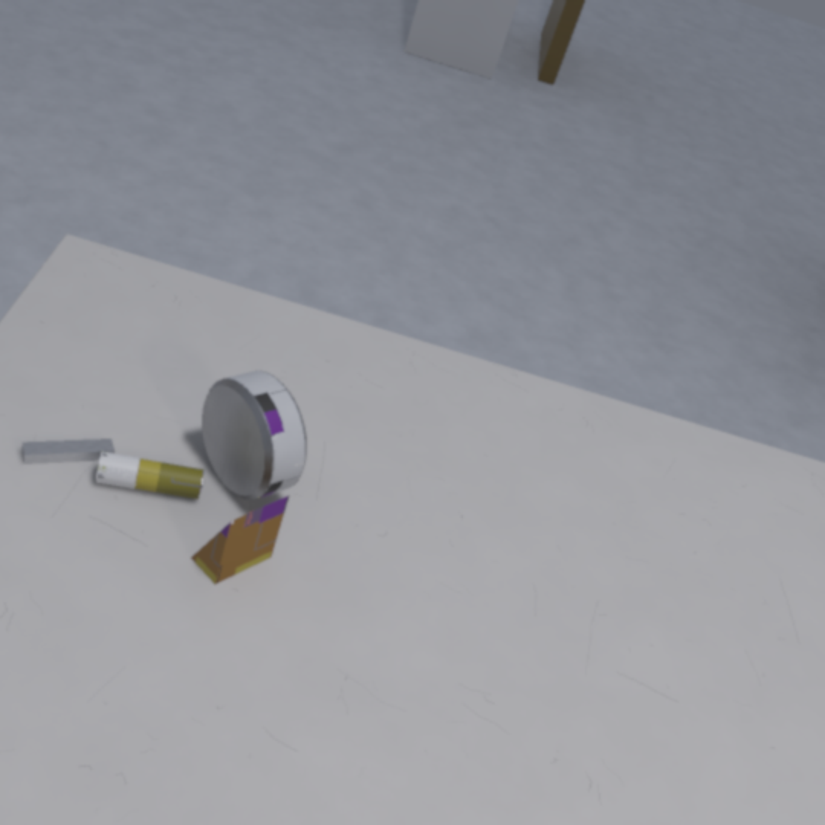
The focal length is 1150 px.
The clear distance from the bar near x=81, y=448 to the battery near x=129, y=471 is 7 mm.
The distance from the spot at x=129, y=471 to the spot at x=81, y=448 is 44 mm.
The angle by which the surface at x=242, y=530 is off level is 90 degrees.
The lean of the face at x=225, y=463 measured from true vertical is 0 degrees.
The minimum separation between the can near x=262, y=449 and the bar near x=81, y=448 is 62 mm.
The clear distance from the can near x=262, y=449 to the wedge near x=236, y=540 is 19 mm.
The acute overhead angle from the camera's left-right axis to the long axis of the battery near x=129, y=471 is 3 degrees.
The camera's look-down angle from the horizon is 36 degrees.
